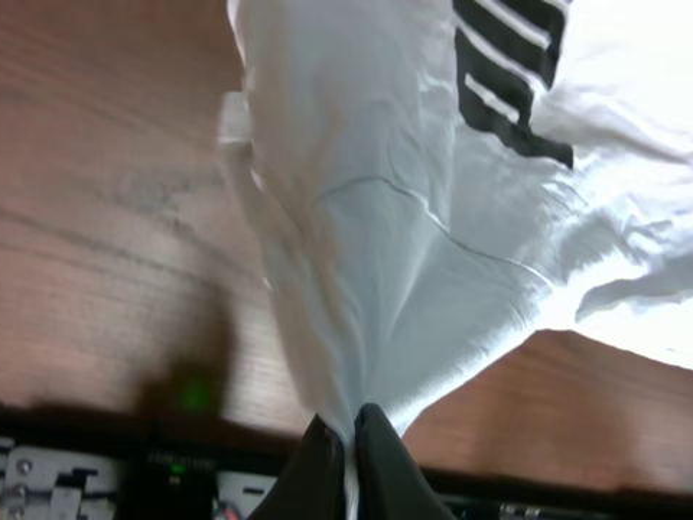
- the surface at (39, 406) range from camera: 0.312 meters.
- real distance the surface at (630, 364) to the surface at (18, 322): 0.456 meters.
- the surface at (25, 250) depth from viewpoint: 0.272 meters.
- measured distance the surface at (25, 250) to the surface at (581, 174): 0.347 meters.
